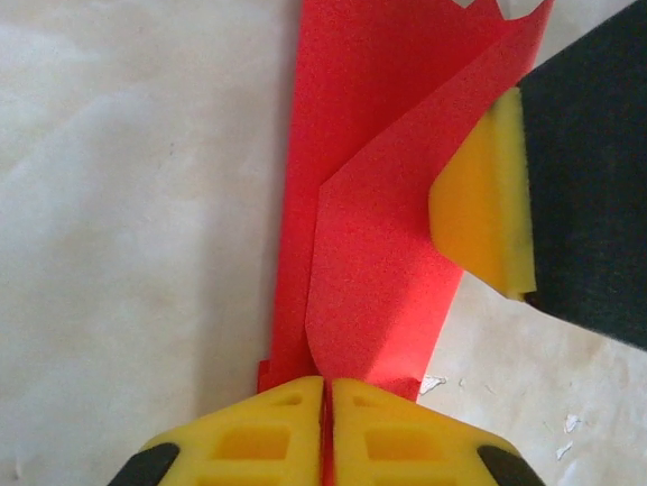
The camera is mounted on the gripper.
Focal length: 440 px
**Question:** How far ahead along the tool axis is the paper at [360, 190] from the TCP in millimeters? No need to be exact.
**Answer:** The paper at [360, 190] is 28 mm ahead.

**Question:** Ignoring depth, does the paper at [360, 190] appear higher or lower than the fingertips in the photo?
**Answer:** The paper at [360, 190] is higher in the photo.

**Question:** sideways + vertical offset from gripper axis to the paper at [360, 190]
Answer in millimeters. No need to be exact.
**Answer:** I'd say 7 mm right and 37 mm up.

